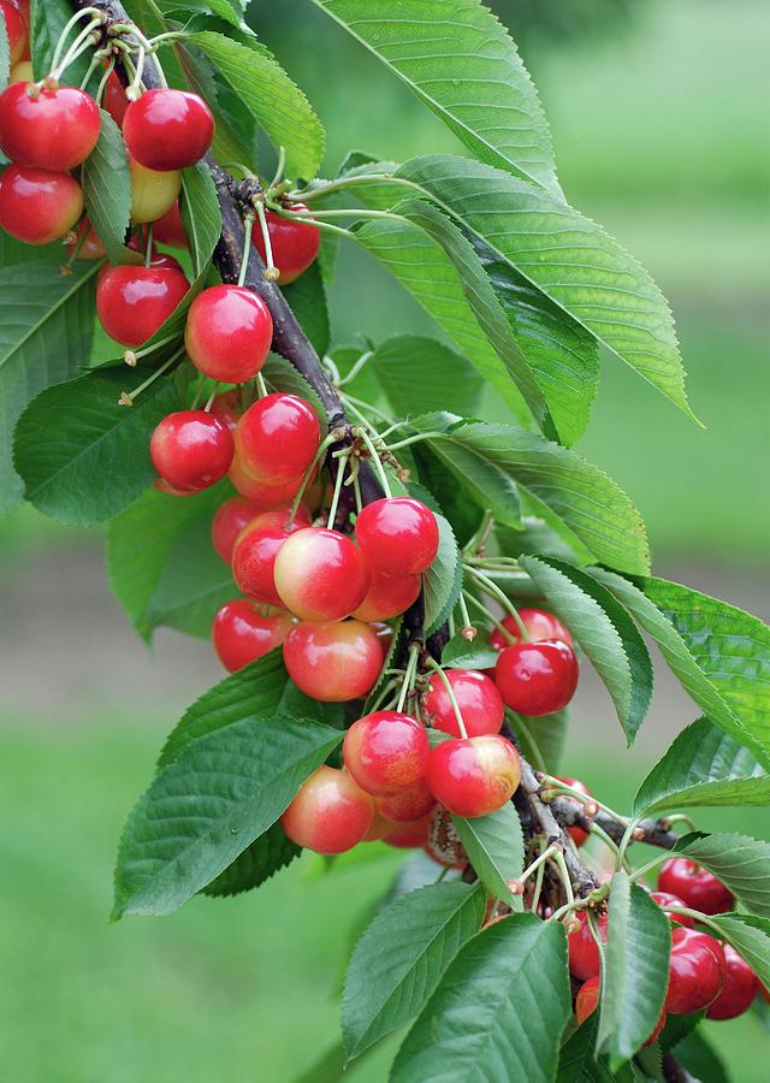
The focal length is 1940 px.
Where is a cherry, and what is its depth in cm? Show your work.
Pixel: (333, 660)
Edges: (284, 656), (381, 663)
Span in the image = sqrt((381 - 284)^2 + (663 - 656)^2) = 97 px
Physical span: about 2.2 cm
Depth = focal length * physical span / span in the image = 1940 * 2.2 / 97 = 44.0 cm
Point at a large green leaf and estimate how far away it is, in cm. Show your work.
Pixel: (212, 809)
Edges: (113, 910), (315, 722)
Span in the image = sqrt((315 - 113)^2 + (910 - 722)^2) = 276 px
Physical span: about 6.0 cm
Depth = focal length * physical span / span in the image = 1940 * 6.0 / 276 = 42.2 cm
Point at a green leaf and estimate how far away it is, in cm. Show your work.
Pixel: (563, 261)
Edges: (424, 158), (693, 415)
Span in the image = sqrt((693 - 424)^2 + (415 - 158)^2) = 372 px
Physical span: about 8.4 cm
Depth = focal length * physical span / span in the image = 1940 * 8.4 / 372 = 43.8 cm
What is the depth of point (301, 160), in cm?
45.5
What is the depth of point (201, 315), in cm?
41.8
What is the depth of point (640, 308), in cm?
43.5
